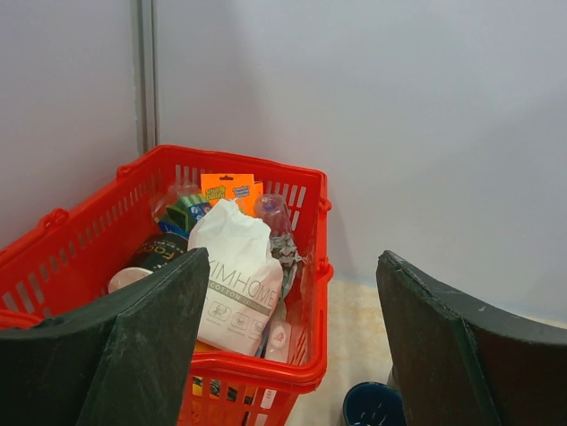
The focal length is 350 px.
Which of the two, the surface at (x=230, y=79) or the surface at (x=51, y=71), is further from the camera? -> The surface at (x=230, y=79)
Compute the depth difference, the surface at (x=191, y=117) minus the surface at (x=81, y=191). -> ~13.6 centimetres
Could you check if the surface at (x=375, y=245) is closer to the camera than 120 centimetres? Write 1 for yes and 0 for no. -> 1
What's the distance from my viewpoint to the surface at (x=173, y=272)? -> ~11.4 centimetres
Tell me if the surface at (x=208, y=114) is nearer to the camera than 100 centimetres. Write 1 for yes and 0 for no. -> 1
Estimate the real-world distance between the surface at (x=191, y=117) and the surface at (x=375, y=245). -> ~44.5 centimetres
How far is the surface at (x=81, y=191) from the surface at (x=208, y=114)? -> ~25.5 centimetres
